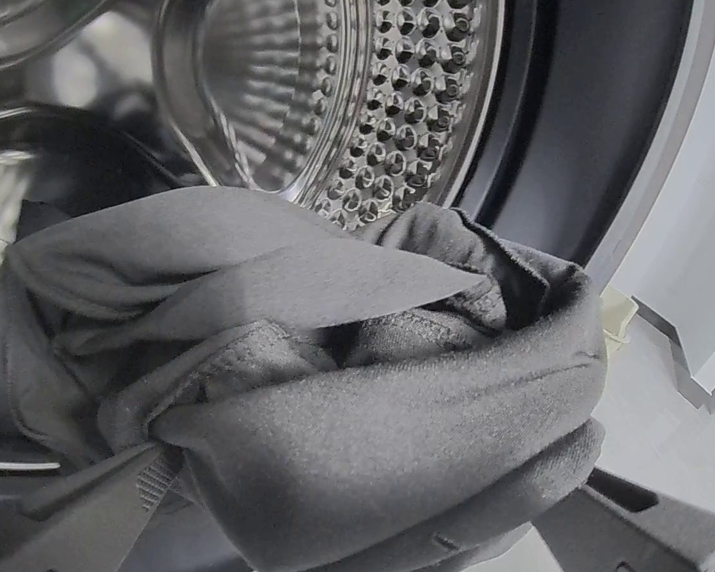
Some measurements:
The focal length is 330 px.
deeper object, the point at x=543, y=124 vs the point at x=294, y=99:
the point at x=294, y=99
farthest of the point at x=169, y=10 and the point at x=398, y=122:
the point at x=398, y=122
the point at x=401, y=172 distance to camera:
12.4 in
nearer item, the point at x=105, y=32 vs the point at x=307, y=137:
the point at x=105, y=32
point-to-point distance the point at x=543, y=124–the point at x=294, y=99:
11.7 in
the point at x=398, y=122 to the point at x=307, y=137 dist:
4.3 in
